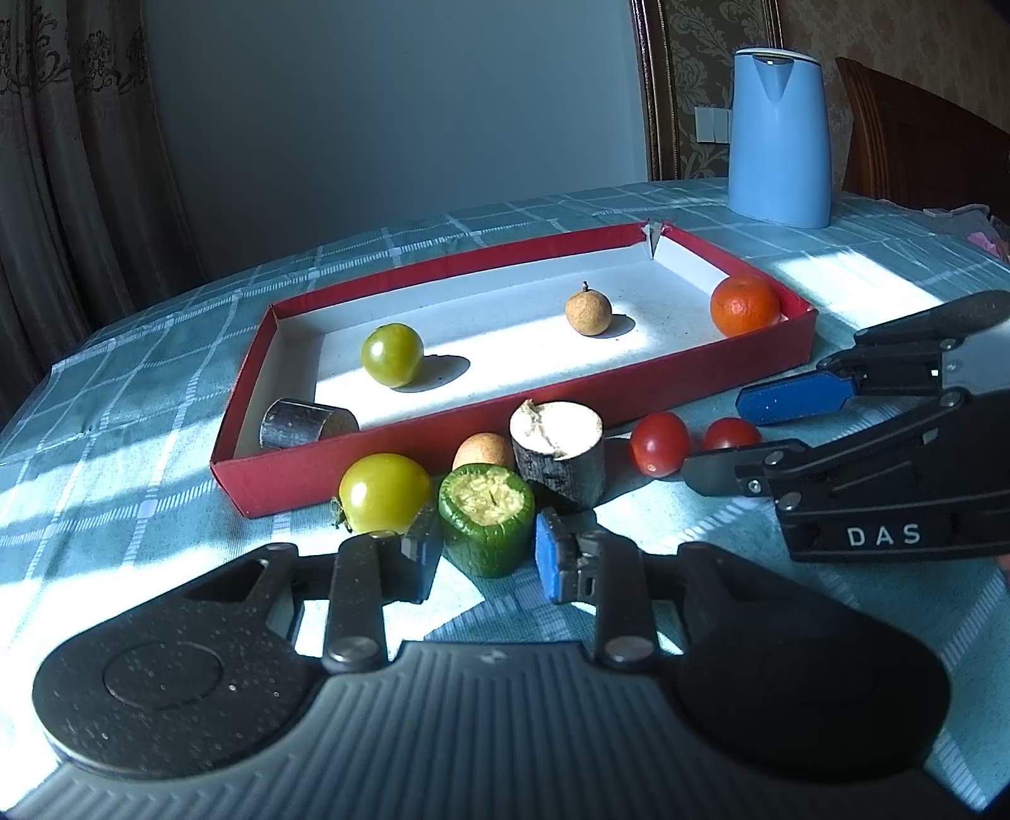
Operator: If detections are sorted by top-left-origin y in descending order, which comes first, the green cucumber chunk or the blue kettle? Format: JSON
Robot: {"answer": "the green cucumber chunk"}
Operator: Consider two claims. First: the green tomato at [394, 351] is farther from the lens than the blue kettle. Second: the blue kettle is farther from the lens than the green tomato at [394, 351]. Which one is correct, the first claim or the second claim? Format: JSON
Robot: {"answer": "the second claim"}
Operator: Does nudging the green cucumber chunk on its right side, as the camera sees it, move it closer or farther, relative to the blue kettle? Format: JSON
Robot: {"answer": "farther"}
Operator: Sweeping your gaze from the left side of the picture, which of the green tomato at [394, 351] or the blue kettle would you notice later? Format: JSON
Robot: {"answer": "the blue kettle"}
